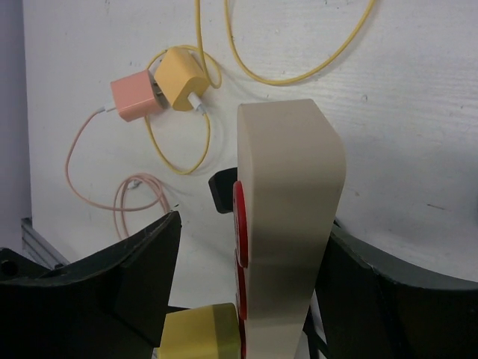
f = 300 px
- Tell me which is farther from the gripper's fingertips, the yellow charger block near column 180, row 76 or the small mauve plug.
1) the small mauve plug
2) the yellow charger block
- 1
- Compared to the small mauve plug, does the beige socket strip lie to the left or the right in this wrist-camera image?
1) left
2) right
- 2
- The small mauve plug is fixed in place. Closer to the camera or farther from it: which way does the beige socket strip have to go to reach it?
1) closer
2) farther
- 2
